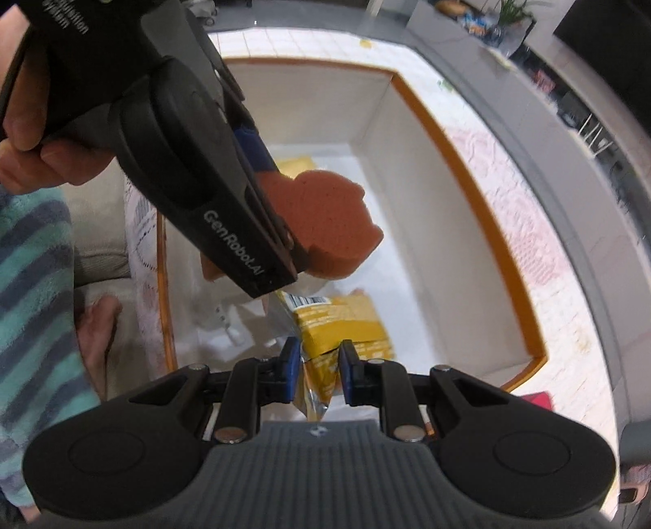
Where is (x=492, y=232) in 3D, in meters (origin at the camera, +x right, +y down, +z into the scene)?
(0.120, -0.029, 0.188)

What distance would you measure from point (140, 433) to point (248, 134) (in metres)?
0.171

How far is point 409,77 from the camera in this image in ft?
1.585

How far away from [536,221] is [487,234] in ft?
1.010

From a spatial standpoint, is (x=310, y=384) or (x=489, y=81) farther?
(x=489, y=81)

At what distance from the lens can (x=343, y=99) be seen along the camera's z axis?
0.282 m

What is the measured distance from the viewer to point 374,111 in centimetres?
29.2

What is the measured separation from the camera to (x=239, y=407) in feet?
0.221

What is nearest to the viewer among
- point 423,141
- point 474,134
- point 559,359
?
point 423,141

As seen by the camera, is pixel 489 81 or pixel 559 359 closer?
pixel 559 359

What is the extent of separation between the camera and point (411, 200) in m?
0.264

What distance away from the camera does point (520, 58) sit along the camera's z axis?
124.2 cm

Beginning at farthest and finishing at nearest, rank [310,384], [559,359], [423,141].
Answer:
[559,359]
[423,141]
[310,384]

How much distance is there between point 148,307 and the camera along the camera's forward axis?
8.61 inches

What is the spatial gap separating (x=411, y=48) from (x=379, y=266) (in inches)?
78.05

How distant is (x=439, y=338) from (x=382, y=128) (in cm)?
21.4

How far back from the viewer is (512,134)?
133.2 cm

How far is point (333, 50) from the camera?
455mm

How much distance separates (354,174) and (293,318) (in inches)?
8.80

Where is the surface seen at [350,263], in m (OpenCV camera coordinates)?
(0.020, -0.007, 0.199)

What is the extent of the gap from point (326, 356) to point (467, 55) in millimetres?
2115

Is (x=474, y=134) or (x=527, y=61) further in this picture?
(x=527, y=61)

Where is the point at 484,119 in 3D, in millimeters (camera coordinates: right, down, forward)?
(881, -832, 1310)
